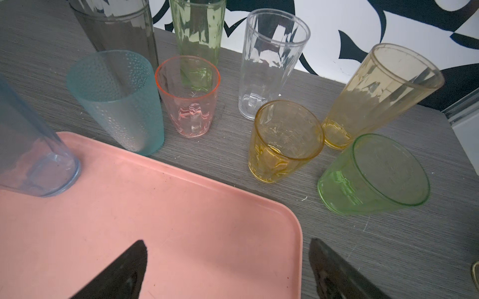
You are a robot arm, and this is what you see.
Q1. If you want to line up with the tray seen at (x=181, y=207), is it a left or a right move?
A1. left

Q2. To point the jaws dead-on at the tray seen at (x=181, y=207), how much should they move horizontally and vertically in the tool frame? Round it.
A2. 6 centimeters to the left / 8 centimeters down

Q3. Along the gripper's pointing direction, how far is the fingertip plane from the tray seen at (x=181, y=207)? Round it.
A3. 11 centimeters

